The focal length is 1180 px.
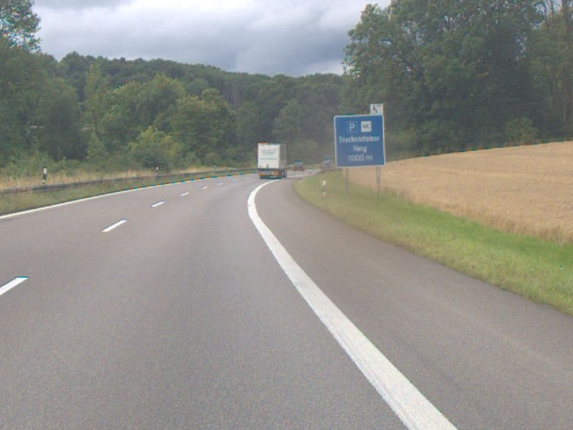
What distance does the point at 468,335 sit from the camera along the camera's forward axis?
37.1ft

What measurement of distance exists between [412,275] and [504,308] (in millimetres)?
4066

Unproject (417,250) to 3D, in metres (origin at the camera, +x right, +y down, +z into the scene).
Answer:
(2.48, 0.64, 22.61)

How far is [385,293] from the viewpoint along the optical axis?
49.6ft

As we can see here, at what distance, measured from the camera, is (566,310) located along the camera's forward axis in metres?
13.3

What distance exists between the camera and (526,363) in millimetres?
9827

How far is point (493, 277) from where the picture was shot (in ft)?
56.1

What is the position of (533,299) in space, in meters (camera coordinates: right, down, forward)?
(2.96, 0.97, 14.47)

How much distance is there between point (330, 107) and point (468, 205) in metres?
23.9

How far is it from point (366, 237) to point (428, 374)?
17492mm

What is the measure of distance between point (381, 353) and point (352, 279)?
21.9 ft

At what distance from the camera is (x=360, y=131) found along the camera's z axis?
71800 mm

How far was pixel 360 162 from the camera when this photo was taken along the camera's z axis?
7193 centimetres

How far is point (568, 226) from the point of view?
1394 inches

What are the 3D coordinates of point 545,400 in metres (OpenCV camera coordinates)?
(1.75, 1.19, 8.15)

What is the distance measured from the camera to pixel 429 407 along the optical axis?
7.85 m

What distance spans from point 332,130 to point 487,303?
190ft
